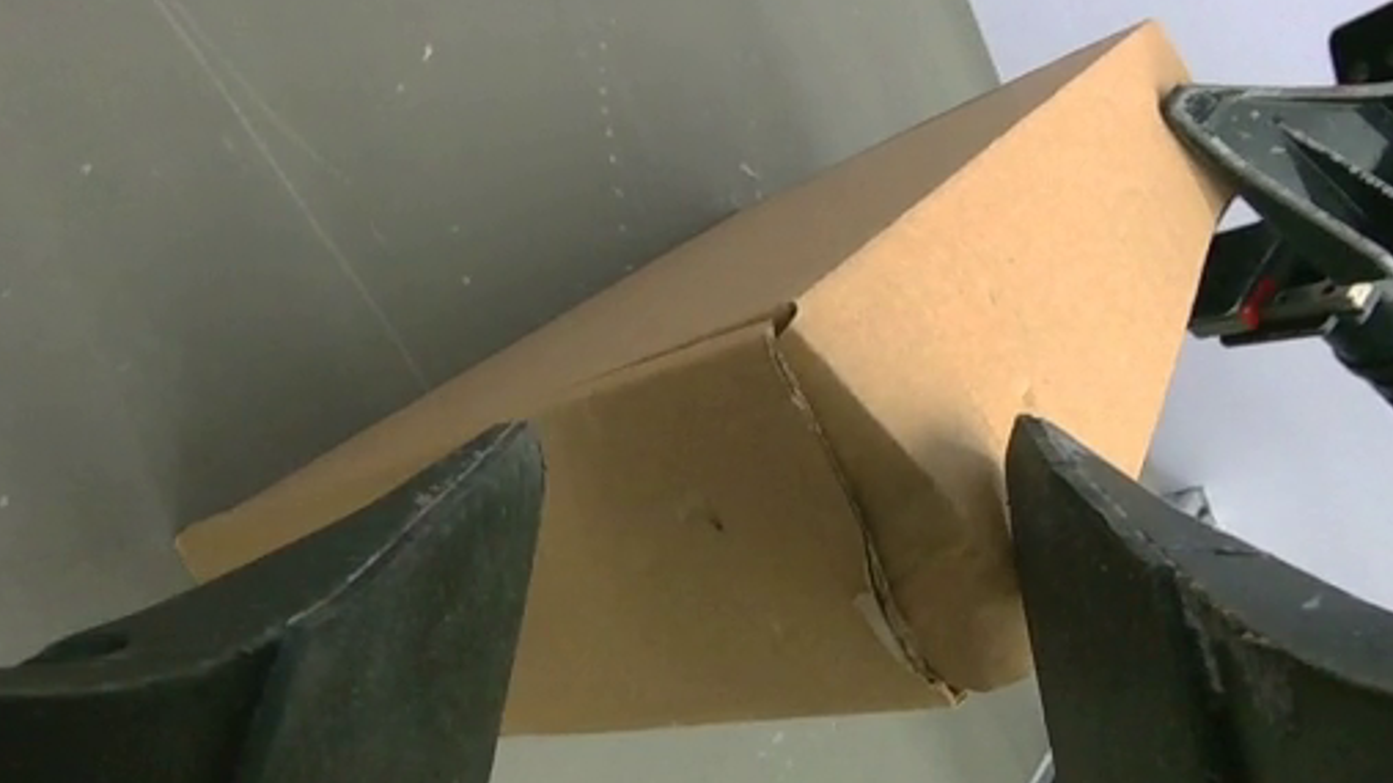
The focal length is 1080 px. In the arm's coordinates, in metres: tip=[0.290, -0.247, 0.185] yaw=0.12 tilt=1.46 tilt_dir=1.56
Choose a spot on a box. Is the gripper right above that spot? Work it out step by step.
Box: pixel (776, 416)
Spot straight below the gripper: (768, 447)
Error right in the image: about -0.003 m
Error up in the image: about 0.002 m
Image right, in the arm's axes = (cos(yaw), sin(yaw)) = (cos(0.12), sin(0.12)) = (0.993, 0.120)
Image up, in the arm's axes = (-sin(yaw), cos(yaw)) = (-0.120, 0.993)
Move = error right * image right + error up * image up = -0.003 * (0.993, 0.120) + 0.002 * (-0.120, 0.993) = (-0.003, 0.002) m
Target = tip + move = (0.290, -0.247) + (-0.003, 0.002) = (0.287, -0.245) m
Length of the move = sqrt((-0.003)^2 + 0.002^2) = 0.004 m
Lined up (within 0.02 m)? 0.004 < 0.02, so yes
